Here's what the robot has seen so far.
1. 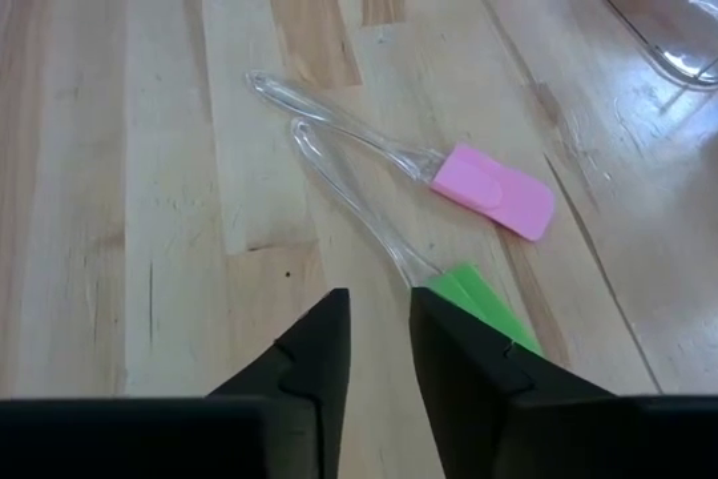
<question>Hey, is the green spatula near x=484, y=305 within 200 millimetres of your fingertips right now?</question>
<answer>yes</answer>
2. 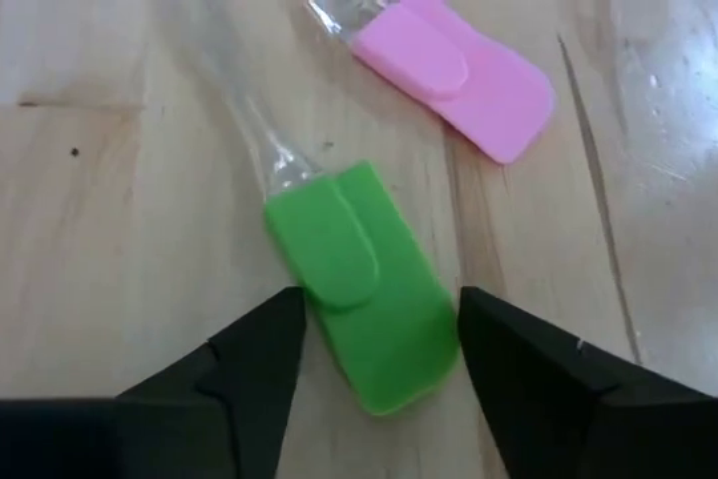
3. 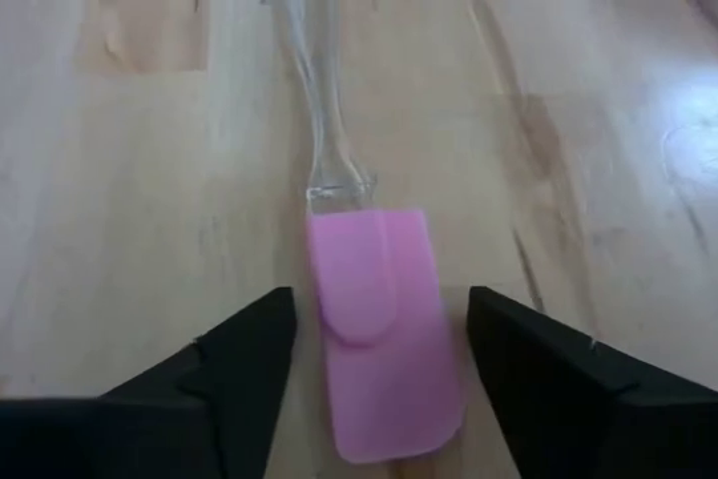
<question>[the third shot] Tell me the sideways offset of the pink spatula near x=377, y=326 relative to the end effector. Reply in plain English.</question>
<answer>Estimate: 5 millimetres to the left.</answer>
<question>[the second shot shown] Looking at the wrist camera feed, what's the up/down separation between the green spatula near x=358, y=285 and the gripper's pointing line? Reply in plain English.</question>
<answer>The green spatula near x=358, y=285 is 12 millimetres up.</answer>
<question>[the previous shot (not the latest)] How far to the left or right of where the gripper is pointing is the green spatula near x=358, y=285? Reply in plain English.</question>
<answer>I'd say 9 millimetres to the left.</answer>
